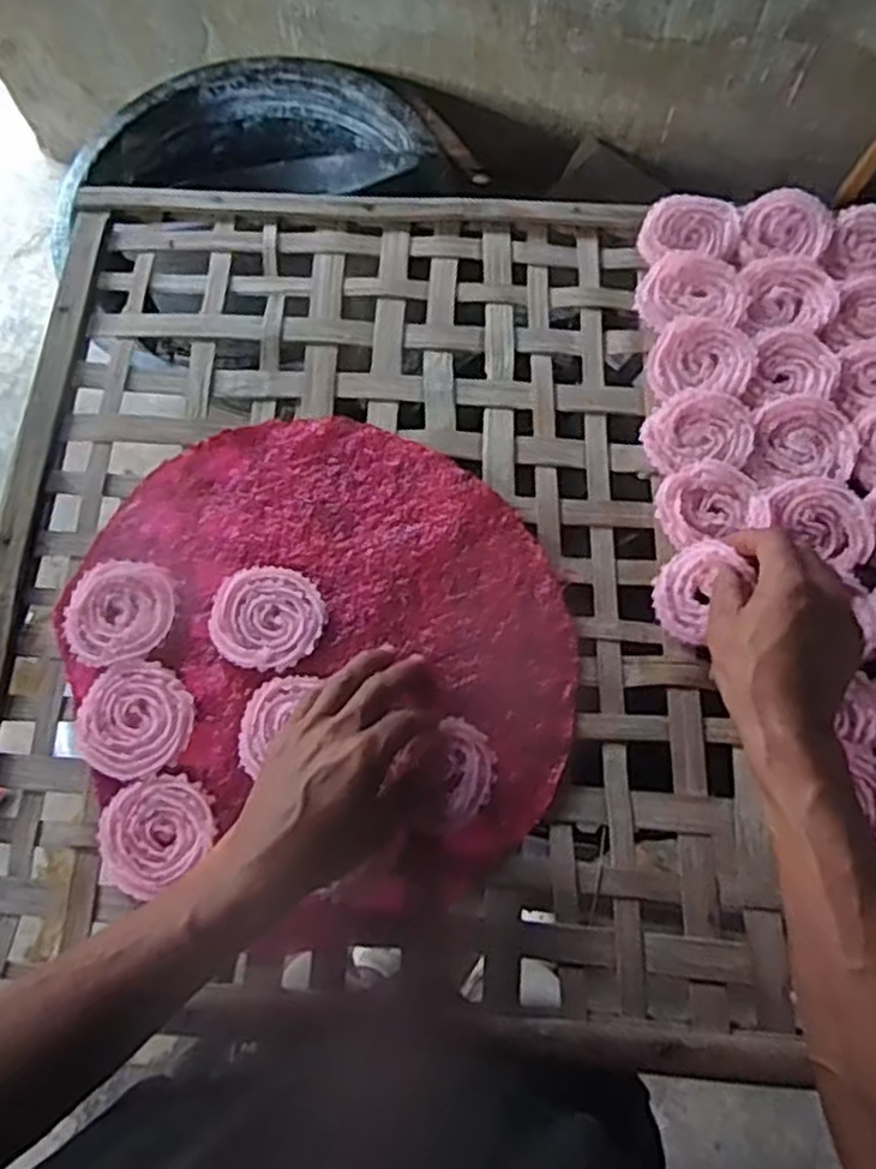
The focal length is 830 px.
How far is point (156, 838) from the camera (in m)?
0.526
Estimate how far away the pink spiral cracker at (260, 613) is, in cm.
57.0
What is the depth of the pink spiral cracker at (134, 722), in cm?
55.0
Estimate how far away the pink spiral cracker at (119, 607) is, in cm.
57.4
